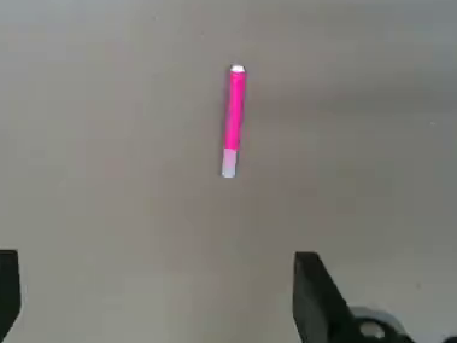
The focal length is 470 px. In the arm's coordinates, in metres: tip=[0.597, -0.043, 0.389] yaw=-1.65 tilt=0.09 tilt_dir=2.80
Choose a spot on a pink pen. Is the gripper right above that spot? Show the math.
Pink pen: at (232, 145)
Where the gripper would land: (190, 78)
Error right in the image ~ 0.047 m
Error up in the image ~ -0.078 m
Image right, in the arm's axes = (cos(yaw), sin(yaw)) = (cos(-1.65), sin(-1.65)) = (-0.079, -0.997)
Image up, in the arm's axes = (-sin(yaw), cos(yaw)) = (0.997, -0.079)
Move = error right * image right + error up * image up = 0.047 * (-0.079, -0.997) + (-0.078) * (0.997, -0.079) = (-0.081, -0.041) m
Goal = tip + move = (0.597, -0.043) + (-0.081, -0.041) = (0.516, -0.084) m
Length of the move = sqrt((-0.081)**2 + (-0.041)**2) = 0.091 m
Lined up (within 0.02 m)? 0.091 >= 0.02, so no
